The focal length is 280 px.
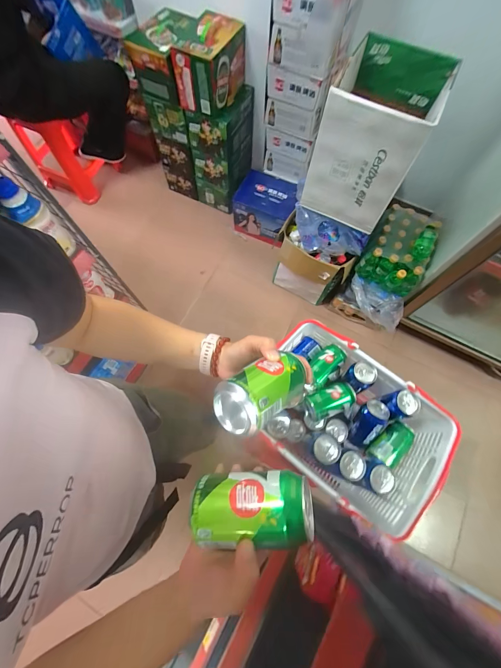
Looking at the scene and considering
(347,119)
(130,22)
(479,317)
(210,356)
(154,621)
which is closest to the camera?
(154,621)

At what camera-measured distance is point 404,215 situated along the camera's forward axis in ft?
3.828

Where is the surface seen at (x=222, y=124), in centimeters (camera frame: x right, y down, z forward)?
(-12.2, -91.1, 121.1)

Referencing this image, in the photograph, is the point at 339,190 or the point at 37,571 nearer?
the point at 37,571

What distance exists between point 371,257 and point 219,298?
90.4 centimetres

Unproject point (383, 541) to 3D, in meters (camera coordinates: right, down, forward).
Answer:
(0.212, 0.331, 0.444)

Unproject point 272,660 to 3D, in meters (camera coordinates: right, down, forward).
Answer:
(0.037, 0.550, 0.471)

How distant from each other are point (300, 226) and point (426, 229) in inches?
19.07

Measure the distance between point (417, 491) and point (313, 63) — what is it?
4.806ft

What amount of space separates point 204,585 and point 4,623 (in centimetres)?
15.2

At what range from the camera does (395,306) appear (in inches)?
47.77

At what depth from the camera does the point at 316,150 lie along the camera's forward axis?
83.4 cm

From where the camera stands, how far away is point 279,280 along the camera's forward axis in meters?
1.457

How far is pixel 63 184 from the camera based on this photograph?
66.77 inches

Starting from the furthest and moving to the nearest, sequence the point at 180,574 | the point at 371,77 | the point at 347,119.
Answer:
the point at 371,77 > the point at 347,119 > the point at 180,574

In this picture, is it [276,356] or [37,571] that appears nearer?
[37,571]

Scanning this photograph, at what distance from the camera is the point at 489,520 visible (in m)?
1.375

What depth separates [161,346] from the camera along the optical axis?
15.14 inches

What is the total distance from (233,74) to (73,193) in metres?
1.204

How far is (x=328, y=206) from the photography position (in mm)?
975

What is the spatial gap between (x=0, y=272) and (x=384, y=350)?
1.551 m

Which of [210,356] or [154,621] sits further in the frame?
[210,356]

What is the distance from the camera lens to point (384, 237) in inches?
43.97
